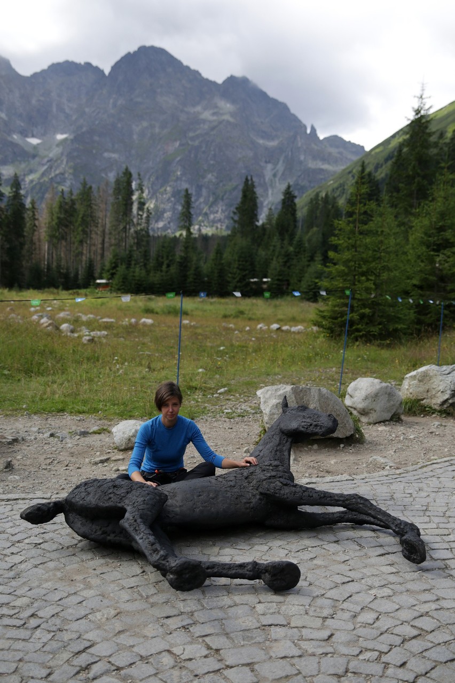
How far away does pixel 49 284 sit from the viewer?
2072 inches

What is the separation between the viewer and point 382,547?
422cm

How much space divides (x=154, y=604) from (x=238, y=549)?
3.18ft

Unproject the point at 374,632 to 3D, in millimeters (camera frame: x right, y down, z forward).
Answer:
(884, 1753, 3084)

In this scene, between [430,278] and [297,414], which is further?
[430,278]

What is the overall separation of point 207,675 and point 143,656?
386 mm

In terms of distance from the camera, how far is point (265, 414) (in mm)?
7473

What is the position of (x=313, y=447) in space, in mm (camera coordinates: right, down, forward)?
(1257, 1555, 7504)

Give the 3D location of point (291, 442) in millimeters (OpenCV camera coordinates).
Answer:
(604, 952, 4840)

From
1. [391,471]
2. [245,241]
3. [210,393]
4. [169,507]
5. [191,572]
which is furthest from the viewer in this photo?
[245,241]

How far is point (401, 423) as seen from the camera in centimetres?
901

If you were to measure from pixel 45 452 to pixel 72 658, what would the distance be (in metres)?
4.60

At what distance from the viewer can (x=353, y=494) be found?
4480 mm

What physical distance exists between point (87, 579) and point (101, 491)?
61 centimetres

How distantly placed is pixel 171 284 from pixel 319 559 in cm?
4674

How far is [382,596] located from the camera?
3.50 metres

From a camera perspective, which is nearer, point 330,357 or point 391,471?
point 391,471

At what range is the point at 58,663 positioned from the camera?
2.76 m

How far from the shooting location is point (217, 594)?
3.49m

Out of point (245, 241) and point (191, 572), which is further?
point (245, 241)

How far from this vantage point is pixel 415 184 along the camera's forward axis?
41094 mm

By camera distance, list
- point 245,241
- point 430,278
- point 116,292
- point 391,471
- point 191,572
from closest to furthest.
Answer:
1. point 191,572
2. point 391,471
3. point 430,278
4. point 116,292
5. point 245,241

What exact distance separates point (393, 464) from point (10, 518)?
183 inches
